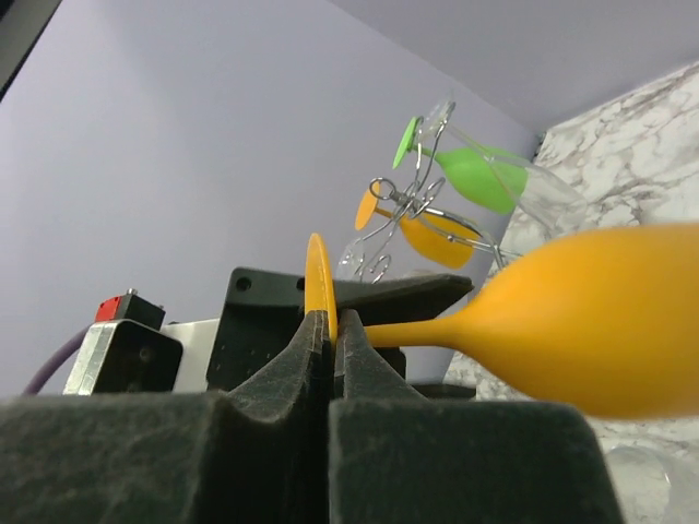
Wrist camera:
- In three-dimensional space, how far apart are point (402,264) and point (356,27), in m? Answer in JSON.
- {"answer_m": 0.492}
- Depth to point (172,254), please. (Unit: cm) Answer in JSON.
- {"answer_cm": 75.5}
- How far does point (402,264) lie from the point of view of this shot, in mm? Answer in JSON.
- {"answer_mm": 878}
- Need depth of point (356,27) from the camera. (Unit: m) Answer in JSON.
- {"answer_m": 0.866}
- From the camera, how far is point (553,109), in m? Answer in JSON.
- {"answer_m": 0.889}
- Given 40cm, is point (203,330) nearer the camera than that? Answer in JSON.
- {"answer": true}
